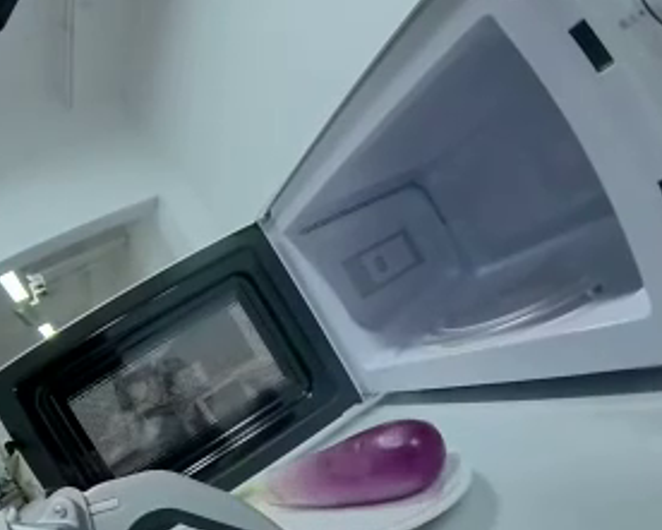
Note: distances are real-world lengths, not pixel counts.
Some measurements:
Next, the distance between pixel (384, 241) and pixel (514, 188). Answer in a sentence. The distance from pixel (384, 241) to pixel (514, 188) is 7.2 inches.
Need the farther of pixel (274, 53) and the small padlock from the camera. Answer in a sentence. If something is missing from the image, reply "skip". skip
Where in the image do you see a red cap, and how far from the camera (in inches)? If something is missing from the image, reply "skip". skip
